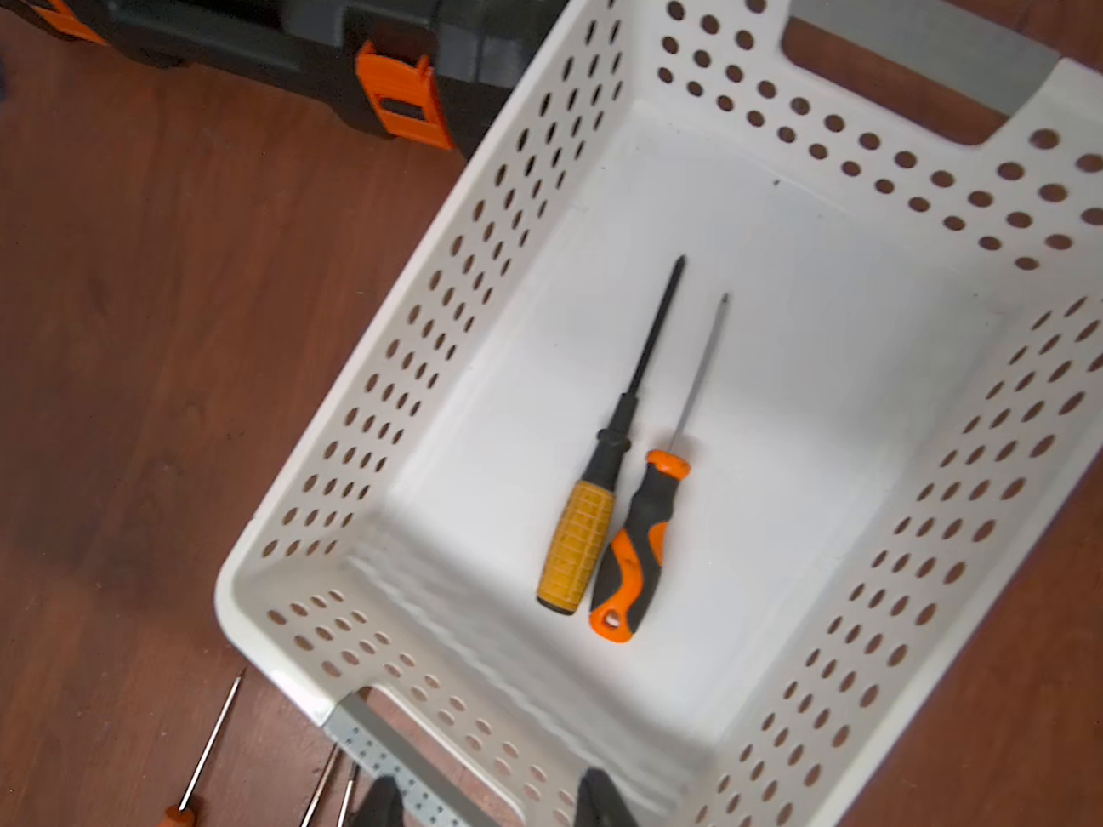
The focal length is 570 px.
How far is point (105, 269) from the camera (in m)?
0.337
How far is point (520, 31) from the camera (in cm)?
21.7
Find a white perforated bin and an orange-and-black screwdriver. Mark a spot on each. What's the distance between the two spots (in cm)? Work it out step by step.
White perforated bin: pixel (967, 295), depth ~ 24.1 cm
Orange-and-black screwdriver: pixel (633, 561), depth ~ 24.2 cm
Gap in the image plane ~ 17.6 cm
Depth gap = 24.2 - 24.1 = 0.1 cm
Total distance = sqrt(gap in the image plane**2 + depth gap**2) = sqrt(17.6**2 + 0.1**2) = 17.6 cm
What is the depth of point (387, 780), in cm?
9.1
